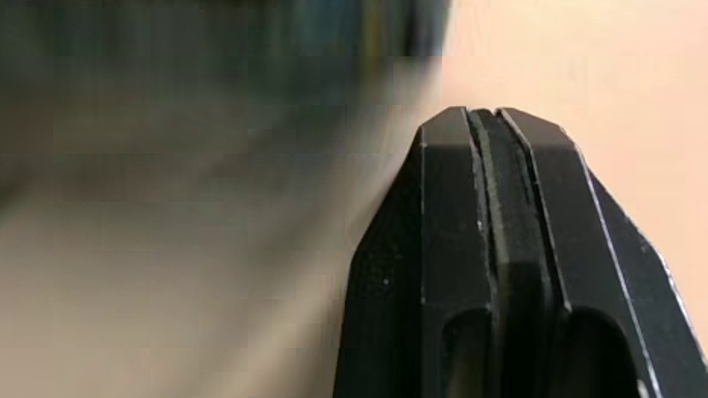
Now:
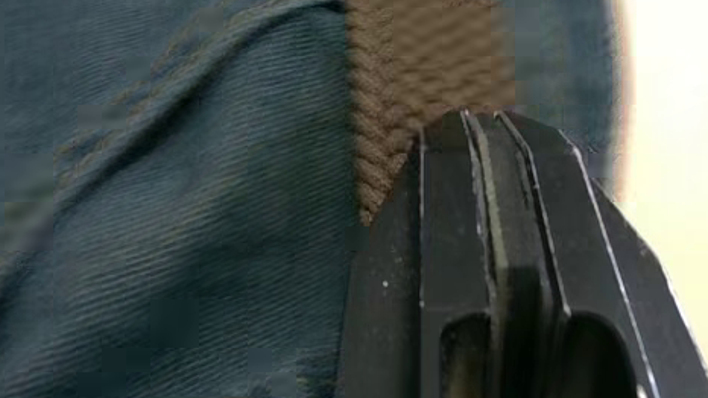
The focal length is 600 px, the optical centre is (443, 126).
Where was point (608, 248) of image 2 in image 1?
on the gripper
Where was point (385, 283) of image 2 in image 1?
on the gripper
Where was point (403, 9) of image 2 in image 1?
out of view
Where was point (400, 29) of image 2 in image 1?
out of view
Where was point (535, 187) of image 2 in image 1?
on the gripper
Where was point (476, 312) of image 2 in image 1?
on the gripper
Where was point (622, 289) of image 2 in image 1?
on the gripper
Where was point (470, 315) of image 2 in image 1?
on the gripper
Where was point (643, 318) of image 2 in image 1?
on the gripper
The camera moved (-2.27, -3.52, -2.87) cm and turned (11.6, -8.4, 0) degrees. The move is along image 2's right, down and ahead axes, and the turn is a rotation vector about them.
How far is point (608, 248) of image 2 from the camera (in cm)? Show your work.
Match in image 1: it moves with the camera, so can't triangulate
Depth: about 6.3 cm
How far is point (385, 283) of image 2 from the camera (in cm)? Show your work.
Match in image 1: it moves with the camera, so can't triangulate
Depth: about 6.0 cm
